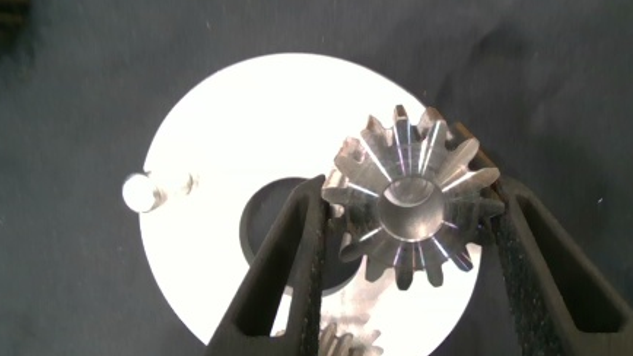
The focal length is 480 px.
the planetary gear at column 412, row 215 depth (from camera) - 10.5 centimetres
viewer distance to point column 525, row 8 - 15.2 centimetres
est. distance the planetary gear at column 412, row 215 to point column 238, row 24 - 11.0 centimetres
